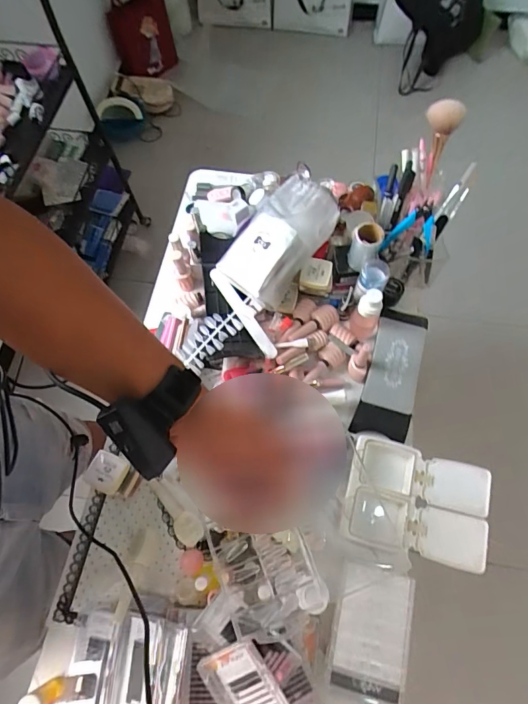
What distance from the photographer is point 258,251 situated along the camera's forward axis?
62.2cm

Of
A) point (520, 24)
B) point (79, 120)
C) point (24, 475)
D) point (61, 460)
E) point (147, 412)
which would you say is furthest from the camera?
point (520, 24)

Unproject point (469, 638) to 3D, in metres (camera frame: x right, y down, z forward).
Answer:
(0.564, 0.783, 1.159)

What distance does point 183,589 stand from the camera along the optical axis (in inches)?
21.35

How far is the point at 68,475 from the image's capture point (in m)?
0.79

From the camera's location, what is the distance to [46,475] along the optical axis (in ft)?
2.17

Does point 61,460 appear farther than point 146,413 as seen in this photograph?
Yes

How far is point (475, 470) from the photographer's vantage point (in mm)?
559

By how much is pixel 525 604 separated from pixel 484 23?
7.238 feet

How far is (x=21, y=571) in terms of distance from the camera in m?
0.56

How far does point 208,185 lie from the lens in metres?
0.80

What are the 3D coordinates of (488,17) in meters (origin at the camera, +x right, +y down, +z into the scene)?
(0.955, -1.425, 1.784)

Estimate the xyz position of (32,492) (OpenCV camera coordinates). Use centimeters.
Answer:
(-33.3, 20.2, 60.9)

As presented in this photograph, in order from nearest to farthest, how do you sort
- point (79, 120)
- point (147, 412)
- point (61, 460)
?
point (147, 412) < point (61, 460) < point (79, 120)

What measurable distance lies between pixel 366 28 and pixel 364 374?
2.09 meters

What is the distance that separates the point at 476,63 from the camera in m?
1.90

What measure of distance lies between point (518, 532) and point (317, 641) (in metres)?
1.00

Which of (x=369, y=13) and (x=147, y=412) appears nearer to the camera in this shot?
(x=147, y=412)

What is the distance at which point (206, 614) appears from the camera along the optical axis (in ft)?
1.64

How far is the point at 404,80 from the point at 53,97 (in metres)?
1.52

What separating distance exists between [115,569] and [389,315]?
538 mm

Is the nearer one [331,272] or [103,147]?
[331,272]

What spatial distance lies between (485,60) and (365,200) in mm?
1799
